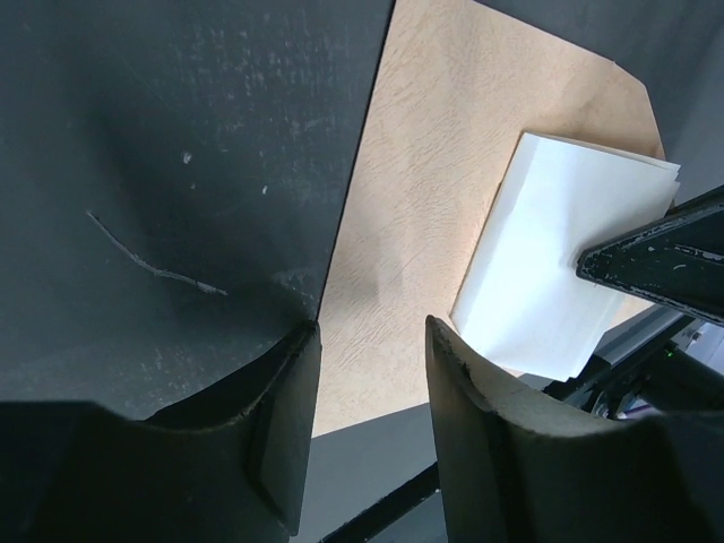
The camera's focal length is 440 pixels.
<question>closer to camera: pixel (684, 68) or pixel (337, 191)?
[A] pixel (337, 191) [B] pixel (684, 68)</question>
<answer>A</answer>
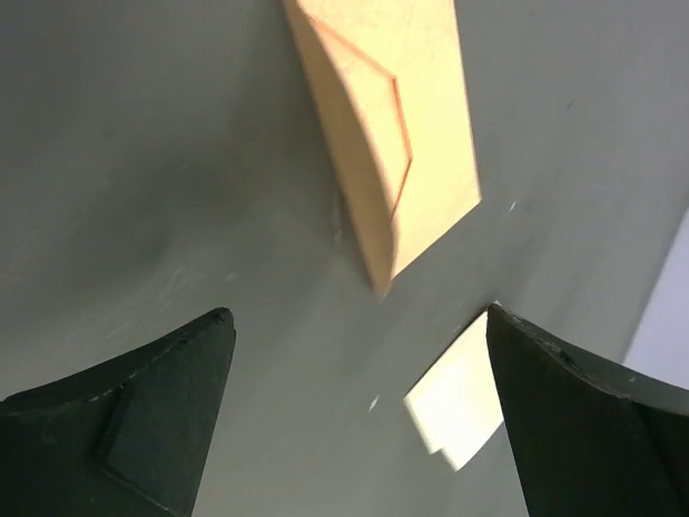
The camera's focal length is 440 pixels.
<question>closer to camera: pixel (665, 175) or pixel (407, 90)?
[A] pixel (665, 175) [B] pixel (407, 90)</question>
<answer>B</answer>
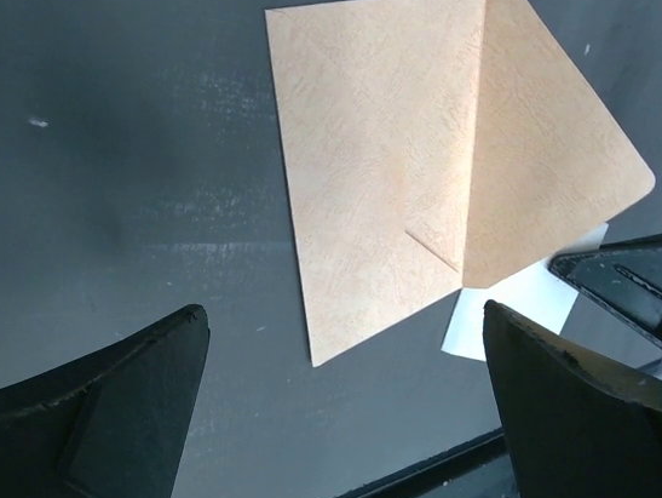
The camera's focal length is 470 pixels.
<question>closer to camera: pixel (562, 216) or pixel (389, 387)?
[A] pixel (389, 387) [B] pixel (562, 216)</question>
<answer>B</answer>
